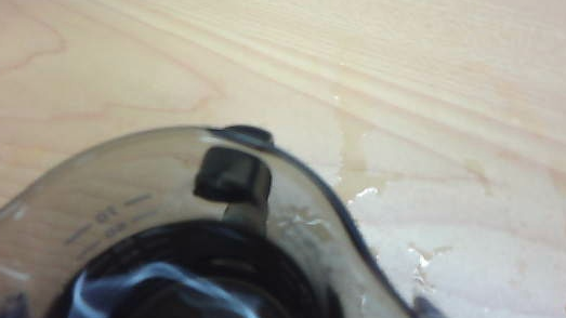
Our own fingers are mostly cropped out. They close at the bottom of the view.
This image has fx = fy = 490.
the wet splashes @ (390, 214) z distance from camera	14 centimetres
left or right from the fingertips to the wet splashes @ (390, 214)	right
